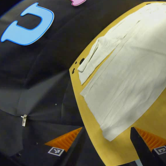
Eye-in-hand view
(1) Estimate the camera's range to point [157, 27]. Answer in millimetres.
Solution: 214 millimetres
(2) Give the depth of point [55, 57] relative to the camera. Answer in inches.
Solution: 23.8 inches
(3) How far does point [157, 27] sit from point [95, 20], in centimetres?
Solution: 42.6 centimetres
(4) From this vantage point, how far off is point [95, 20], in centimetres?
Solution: 50.4 centimetres
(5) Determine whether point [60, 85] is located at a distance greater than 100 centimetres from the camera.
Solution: No
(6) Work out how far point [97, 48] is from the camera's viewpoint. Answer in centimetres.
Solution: 50.2 centimetres
